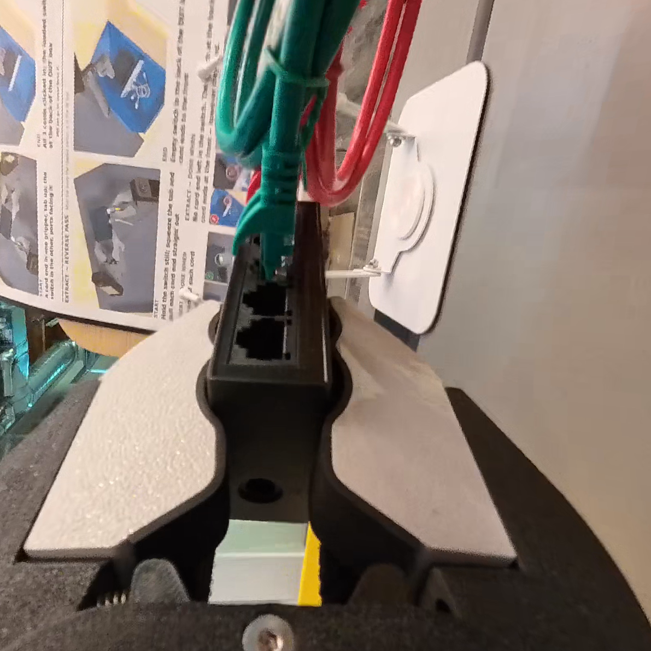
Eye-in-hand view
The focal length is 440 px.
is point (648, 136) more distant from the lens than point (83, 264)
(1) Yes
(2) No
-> 2
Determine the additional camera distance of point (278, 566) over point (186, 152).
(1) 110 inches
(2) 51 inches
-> 1
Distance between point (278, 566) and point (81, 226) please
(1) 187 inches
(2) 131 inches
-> 2
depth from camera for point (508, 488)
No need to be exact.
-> 3 inches
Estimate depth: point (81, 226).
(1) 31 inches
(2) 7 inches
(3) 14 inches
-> 3
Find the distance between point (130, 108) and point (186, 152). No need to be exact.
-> 2 inches
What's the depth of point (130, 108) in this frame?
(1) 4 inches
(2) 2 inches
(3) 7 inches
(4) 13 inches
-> 4
